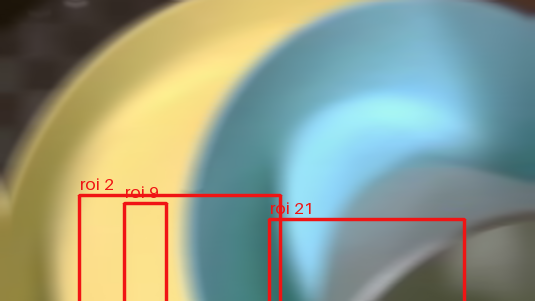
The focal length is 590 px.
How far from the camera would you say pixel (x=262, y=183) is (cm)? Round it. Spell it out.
Fifteen centimetres
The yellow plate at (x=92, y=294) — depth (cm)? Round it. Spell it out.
Eighteen centimetres
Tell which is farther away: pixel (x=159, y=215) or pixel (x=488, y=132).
Pixel (x=159, y=215)
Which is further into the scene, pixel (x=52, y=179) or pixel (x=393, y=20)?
Pixel (x=52, y=179)
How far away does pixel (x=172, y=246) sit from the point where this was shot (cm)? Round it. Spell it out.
Eighteen centimetres
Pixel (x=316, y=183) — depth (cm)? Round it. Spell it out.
Sixteen centimetres
